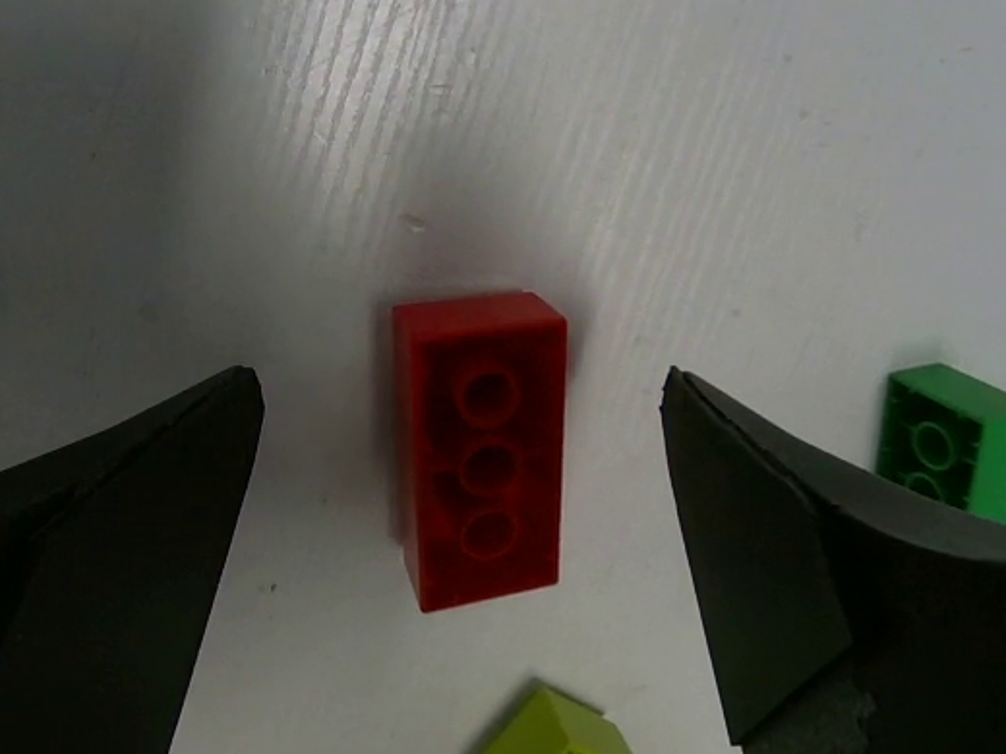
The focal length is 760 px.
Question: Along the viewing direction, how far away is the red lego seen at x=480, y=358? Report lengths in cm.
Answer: 15 cm.

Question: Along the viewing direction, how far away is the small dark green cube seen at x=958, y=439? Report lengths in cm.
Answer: 20 cm.

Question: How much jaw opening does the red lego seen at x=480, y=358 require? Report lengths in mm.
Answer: 33 mm.

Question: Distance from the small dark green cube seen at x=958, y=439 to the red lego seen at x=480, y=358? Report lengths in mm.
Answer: 137 mm.

